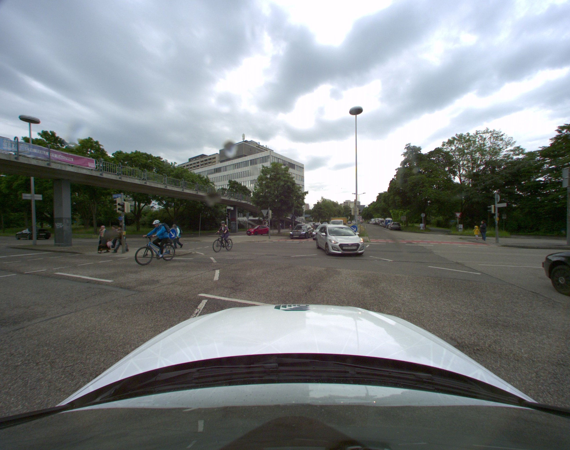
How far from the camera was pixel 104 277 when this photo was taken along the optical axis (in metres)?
6.46

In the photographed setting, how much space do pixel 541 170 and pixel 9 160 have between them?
4804cm

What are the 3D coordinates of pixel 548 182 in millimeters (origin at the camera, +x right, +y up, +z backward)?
(29124, 4574, -23902)

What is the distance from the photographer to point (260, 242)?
58.5 feet

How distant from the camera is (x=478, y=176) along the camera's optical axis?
28700 mm

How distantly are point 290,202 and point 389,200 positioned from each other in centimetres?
2269

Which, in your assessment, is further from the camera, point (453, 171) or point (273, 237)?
point (453, 171)

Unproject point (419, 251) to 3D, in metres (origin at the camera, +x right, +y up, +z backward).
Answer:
(6.88, -1.46, -11.26)

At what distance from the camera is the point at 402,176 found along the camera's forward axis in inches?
1396

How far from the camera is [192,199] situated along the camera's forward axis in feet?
89.9

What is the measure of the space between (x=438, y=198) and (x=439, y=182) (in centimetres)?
227

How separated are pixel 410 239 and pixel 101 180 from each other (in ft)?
87.6

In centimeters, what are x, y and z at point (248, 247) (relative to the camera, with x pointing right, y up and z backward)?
(-275, -160, -1436)

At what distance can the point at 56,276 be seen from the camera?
6629mm

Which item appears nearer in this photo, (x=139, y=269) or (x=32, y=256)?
(x=139, y=269)

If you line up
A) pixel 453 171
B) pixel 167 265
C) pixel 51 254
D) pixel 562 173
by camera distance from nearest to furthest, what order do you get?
1. pixel 167 265
2. pixel 51 254
3. pixel 562 173
4. pixel 453 171

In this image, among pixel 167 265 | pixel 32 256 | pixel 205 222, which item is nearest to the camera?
pixel 167 265

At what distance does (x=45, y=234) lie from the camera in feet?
89.9

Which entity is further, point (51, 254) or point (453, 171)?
point (453, 171)

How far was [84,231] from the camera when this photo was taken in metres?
45.6

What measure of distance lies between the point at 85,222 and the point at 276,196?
5072 centimetres

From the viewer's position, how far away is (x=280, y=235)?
27.1 m

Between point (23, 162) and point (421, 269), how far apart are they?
70.8ft
